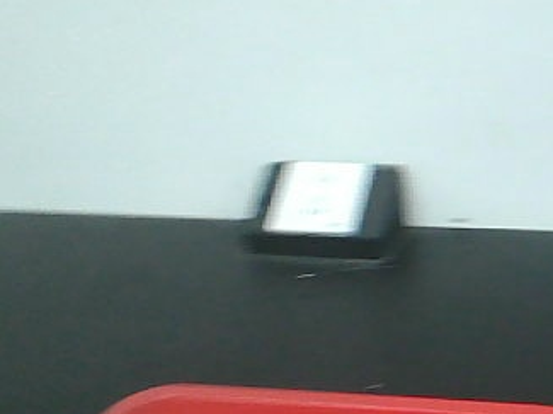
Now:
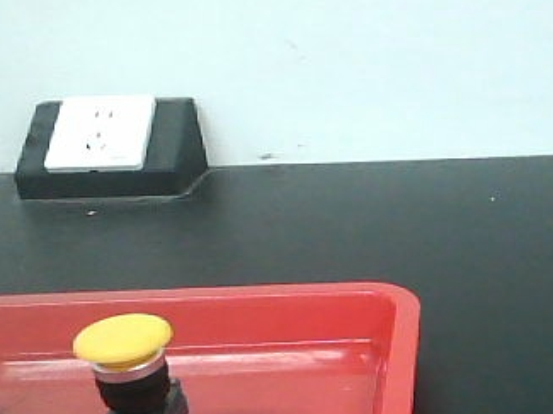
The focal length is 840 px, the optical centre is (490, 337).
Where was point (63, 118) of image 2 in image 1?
[288, 180]
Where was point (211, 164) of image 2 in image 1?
[410, 224]
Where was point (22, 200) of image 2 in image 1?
[246, 254]
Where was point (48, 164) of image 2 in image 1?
[273, 225]
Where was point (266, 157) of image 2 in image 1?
[458, 220]
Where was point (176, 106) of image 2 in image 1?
[386, 176]
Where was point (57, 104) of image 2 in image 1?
[283, 165]
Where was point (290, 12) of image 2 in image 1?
[494, 92]
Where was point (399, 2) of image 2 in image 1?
out of view
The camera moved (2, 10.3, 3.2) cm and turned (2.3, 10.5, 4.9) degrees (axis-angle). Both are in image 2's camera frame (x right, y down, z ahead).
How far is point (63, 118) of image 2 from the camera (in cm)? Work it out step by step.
Same point in image 1: (288, 180)
Lens distortion: small
Corrected for the turn = (288, 180) rotated by (-2.3, -10.5, -4.9) degrees = (105, 231)
Disparity in y = 231 - 118 = 113 px
Pixels from centre = 231 - 337 = -106 px
Depth = (focal length × move down - pixels from centre × move ahead) / disparity = (840 × 10.3 - (-106) × 3.2) / 113 = (8652 - (-339.2)) / 113 = 8991.2 / 113 = 79.6 cm
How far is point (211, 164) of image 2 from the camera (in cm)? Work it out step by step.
Same point in image 1: (410, 224)
Lens distortion: small
Corrected for the turn = (410, 224) rotated by (-2.3, -10.5, -4.9) degrees = (243, 269)
Disparity in y = 269 - 164 = 105 px
Pixels from centre = 269 - 337 = -68 px
Depth = (focal length × move down - pixels from centre × move ahead) / disparity = (840 × 10.3 - (-68) × 3.2) / 105 = (8652 - (-217.6)) / 105 = 8869.6 / 105 = 84.5 cm
